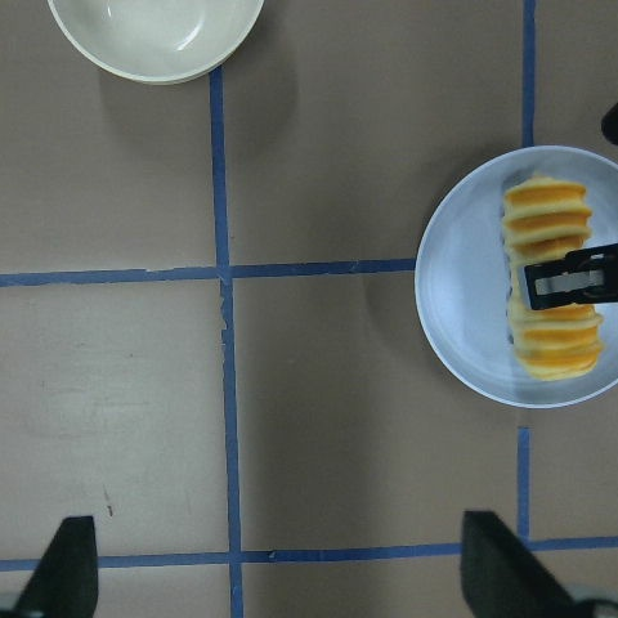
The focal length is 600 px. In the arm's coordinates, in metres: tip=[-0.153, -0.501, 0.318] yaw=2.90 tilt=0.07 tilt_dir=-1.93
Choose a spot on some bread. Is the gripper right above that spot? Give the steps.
Bread: pixel (558, 346)
Going straight down, the gripper lands at: (244, 363)
Offset right in the image ~ 0.234 m
Offset up in the image ~ 0.013 m
Image right, in the arm's axes = (cos(yaw), sin(yaw)) = (cos(2.90), sin(2.90)) = (-0.971, 0.239)
Image up, in the arm's axes = (-sin(yaw), cos(yaw)) = (-0.239, -0.971)
Move = offset right * image right + offset up * image up = 0.234 * (-0.971, 0.239) + 0.013 * (-0.239, -0.971) = (-0.230, 0.043) m
Goal = tip + move = (-0.153, -0.501) + (-0.230, 0.043) = (-0.383, -0.458) m
Length of the move = sqrt((-0.230)**2 + 0.043**2) = 0.234 m
Lined up (within 0.02 m)? 0.234 >= 0.02, so no
